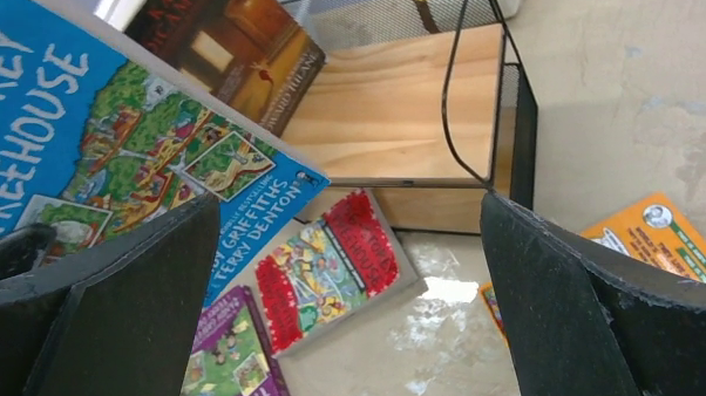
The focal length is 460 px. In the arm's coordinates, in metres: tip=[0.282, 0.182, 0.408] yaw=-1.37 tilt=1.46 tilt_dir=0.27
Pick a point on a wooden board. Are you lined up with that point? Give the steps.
Wooden board: pixel (367, 121)
Going straight down, the gripper lands at: (564, 358)
Offset right in the picture ≈ -0.105 m
Offset up in the picture ≈ 0.198 m
Picture right, in the arm's axes = (cos(yaw), sin(yaw)) = (cos(-1.37), sin(-1.37)) = (0.199, -0.980)
Picture up, in the arm's axes = (-sin(yaw), cos(yaw)) = (0.980, 0.199)
Move = offset right × picture right + offset up × picture up = -0.105 × (0.199, -0.980) + 0.198 × (0.980, 0.199) = (0.173, 0.142) m
Goal = tip + move = (0.282, 0.182) + (0.173, 0.142) = (0.455, 0.324) m
Length of the move = √(0.173² + 0.142²) = 0.224 m
Lined up (within 0.02 m)? 0.224 ≥ 0.02, so no
